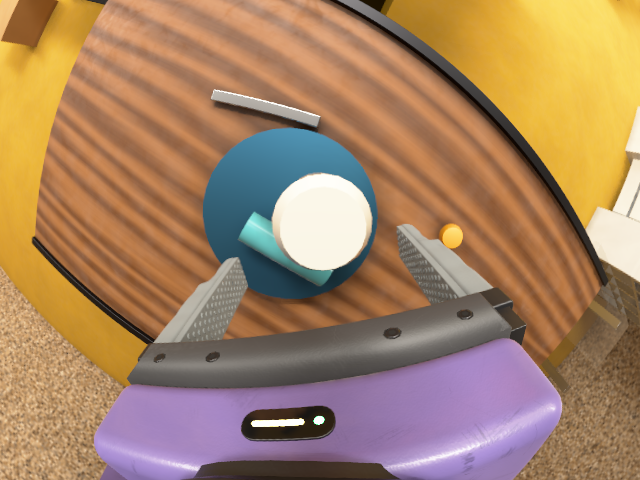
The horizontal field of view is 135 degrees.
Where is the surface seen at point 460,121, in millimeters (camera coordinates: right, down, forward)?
(223, -188, 362)

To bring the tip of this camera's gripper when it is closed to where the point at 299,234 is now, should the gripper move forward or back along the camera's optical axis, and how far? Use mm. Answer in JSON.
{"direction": "forward", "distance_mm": 63}

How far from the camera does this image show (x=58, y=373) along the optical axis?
1.389m

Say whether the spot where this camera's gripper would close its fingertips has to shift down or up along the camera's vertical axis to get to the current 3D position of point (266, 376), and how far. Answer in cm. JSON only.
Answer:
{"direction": "down", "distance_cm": 2.1}

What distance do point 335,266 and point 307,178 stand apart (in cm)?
8.8

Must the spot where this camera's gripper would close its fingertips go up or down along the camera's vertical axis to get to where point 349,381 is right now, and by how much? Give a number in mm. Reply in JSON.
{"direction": "down", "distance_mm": 18}

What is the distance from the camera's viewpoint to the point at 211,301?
0.133 metres

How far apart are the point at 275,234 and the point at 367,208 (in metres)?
0.093

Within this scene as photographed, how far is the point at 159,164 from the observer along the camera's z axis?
38.9 cm

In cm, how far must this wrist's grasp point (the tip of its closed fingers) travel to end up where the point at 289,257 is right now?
8.4

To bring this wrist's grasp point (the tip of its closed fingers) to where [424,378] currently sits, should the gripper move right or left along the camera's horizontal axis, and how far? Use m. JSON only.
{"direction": "right", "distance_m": 0.022}

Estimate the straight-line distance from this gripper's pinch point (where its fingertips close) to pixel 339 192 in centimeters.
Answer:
7.8

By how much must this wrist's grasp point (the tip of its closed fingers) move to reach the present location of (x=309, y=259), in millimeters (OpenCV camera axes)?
(-9, 6, 70)

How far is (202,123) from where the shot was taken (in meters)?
0.369

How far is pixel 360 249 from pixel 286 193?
88 millimetres

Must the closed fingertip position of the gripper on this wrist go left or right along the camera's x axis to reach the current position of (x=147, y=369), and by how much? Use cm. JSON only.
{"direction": "left", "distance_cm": 5.2}

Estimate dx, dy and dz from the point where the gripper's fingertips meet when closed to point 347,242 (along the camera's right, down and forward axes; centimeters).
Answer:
(2.6, -1.0, 6.7)

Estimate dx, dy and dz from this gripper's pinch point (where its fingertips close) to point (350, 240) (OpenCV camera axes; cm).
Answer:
(2.9, -1.2, 6.6)

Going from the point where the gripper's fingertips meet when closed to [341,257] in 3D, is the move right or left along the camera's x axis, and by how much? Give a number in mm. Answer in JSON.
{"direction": "right", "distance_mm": 21}

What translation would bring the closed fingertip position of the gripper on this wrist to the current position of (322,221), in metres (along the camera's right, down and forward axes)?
(0.003, -0.029, 0.060)
